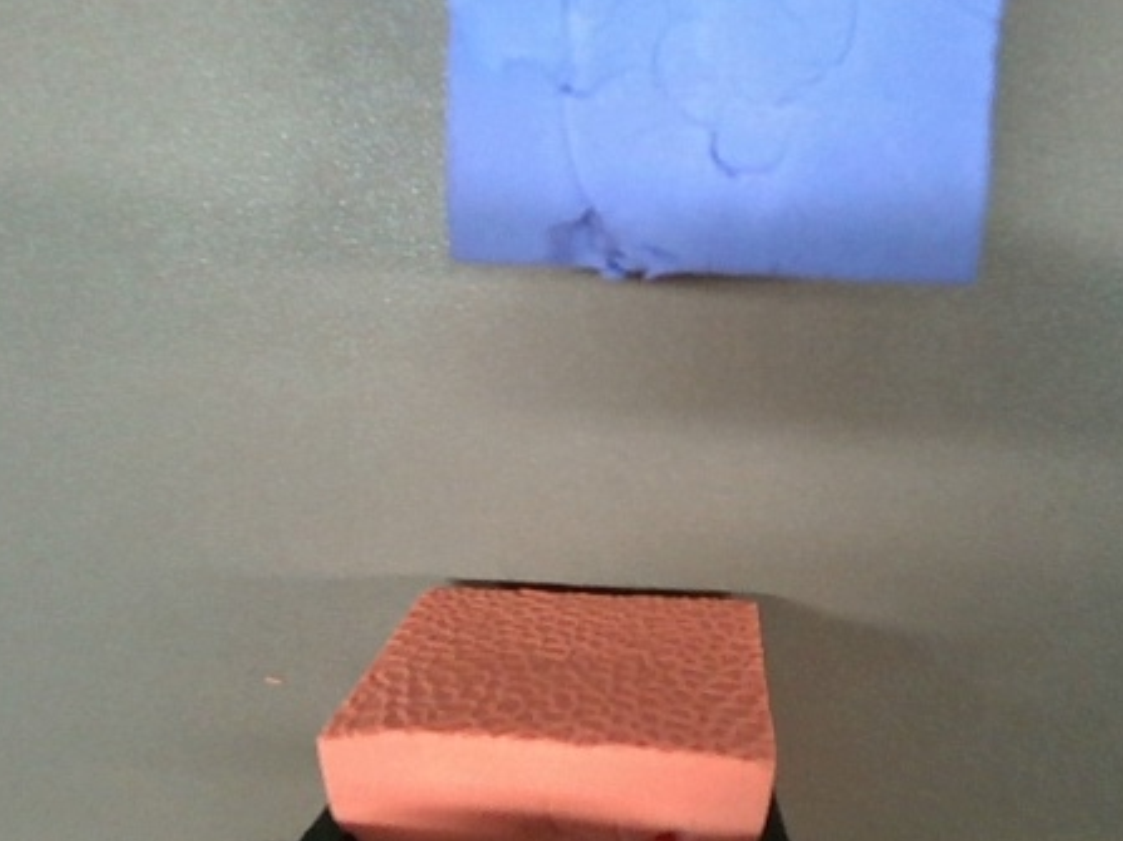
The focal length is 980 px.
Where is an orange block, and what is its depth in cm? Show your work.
Position in the image: (546, 761)
Endpoints: (342, 824), (762, 824)
Apparent size = 762 − 342 = 420 px
Physical size ≈ 5.6 cm
Distance from the camera = focal length × physical size ÷ apparent size = 980 × 5.6 ÷ 420 = 13.1 cm
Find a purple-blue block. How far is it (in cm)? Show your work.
Position in the image: (724, 58)
Endpoints: (448, 69), (993, 69)
Apparent size = 993 − 448 = 545 px
Physical size ≈ 6.1 cm
Distance from the camera = focal length × physical size ÷ apparent size = 980 × 6.1 ÷ 545 = 11.0 cm
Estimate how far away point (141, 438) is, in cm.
18.6
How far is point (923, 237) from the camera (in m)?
0.11
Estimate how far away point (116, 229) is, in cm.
17.7
